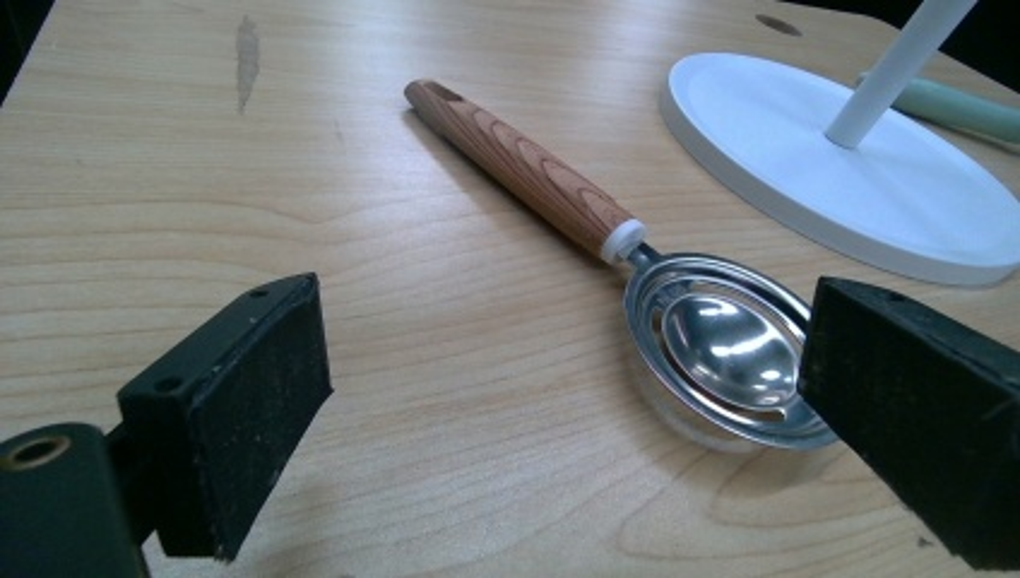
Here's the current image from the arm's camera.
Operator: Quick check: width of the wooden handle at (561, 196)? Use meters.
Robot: Roughly 0.02 m.
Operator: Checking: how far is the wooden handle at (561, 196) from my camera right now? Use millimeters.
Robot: Roughly 181 mm.
